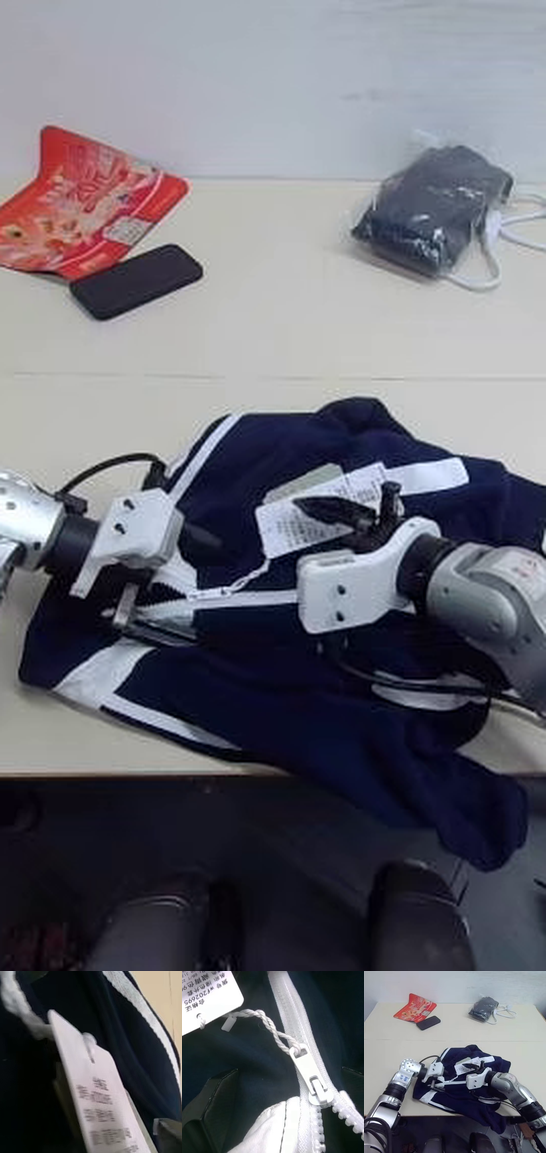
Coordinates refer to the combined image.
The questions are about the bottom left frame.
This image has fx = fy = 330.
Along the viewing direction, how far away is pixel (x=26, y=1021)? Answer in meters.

about 0.093 m

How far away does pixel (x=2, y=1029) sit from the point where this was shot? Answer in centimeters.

about 9.0 cm

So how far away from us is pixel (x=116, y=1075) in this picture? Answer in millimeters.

about 115 mm

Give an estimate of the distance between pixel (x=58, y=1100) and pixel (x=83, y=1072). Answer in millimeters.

about 11 mm

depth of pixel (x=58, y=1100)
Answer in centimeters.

about 9.5 cm

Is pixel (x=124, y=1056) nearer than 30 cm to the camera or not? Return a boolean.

true

